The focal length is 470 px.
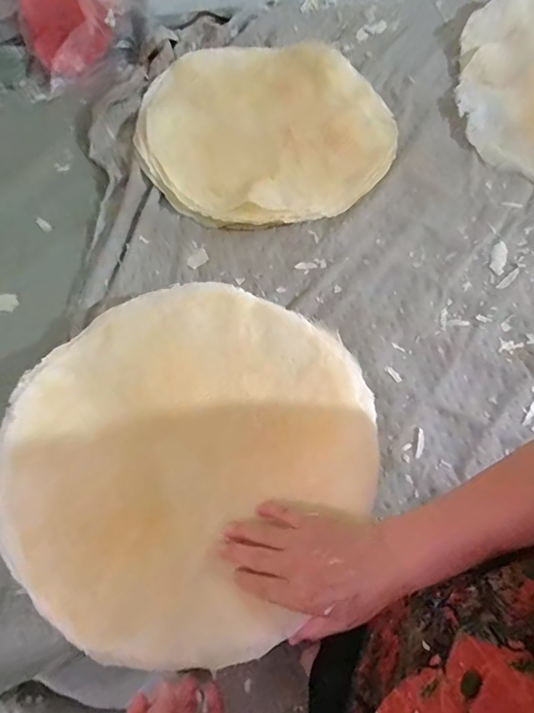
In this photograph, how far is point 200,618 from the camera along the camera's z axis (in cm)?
42.5

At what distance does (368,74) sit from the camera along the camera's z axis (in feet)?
2.74

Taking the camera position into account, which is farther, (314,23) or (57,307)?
(314,23)

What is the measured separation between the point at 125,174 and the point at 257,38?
399 mm

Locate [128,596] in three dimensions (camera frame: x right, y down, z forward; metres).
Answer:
(-0.125, 0.216, 0.427)

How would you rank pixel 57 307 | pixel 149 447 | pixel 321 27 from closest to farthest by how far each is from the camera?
pixel 149 447
pixel 57 307
pixel 321 27

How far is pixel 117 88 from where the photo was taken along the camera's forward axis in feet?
2.48

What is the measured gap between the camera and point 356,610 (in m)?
0.38

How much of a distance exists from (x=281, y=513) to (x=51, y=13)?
0.80 metres

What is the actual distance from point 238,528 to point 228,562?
0.03 meters

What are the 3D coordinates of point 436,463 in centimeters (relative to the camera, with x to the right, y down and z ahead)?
(19.7, 12.5, 55.1)

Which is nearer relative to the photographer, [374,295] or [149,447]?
[149,447]

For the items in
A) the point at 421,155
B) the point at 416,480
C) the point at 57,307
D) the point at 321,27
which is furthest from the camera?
the point at 321,27

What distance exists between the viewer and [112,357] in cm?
52.7

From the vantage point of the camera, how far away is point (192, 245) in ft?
2.21

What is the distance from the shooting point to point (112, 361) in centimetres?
52.4

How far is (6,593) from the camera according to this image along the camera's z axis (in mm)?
485

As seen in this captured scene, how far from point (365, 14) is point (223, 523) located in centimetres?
92.6

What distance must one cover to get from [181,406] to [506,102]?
0.71 metres

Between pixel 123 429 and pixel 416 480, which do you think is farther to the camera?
pixel 416 480

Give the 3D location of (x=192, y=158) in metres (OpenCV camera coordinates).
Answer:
(-0.112, -0.297, 0.711)

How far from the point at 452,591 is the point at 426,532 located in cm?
4.8

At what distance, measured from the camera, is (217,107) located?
0.76 meters
